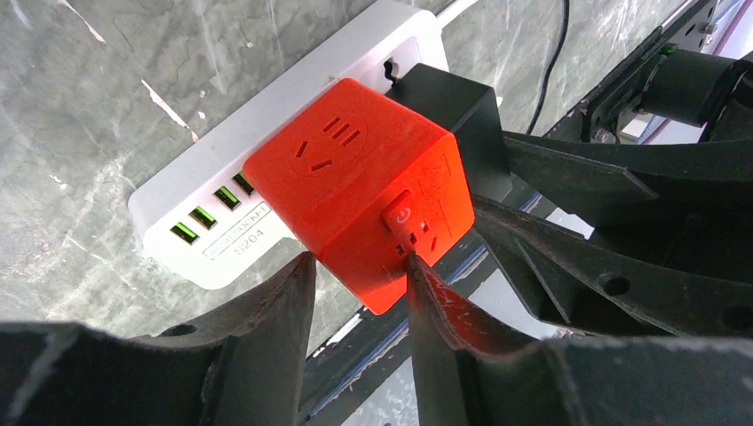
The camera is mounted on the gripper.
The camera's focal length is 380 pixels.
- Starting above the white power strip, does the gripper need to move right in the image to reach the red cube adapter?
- yes
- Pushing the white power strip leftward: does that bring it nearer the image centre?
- no
